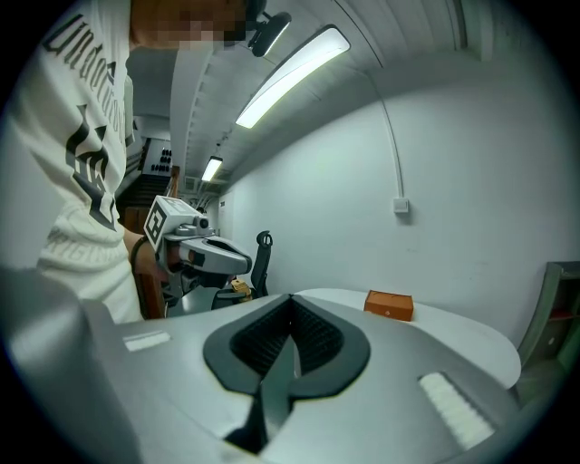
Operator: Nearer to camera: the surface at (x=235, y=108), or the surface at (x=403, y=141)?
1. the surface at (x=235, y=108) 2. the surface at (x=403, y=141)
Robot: 2
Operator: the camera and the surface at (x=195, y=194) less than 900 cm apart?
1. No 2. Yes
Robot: 2
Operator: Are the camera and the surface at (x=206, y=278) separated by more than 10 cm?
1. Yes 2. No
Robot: 1
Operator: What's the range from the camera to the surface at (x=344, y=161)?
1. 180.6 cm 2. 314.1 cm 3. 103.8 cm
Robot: 3
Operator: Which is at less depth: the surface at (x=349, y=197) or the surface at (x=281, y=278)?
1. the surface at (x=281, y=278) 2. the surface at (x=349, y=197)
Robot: 2
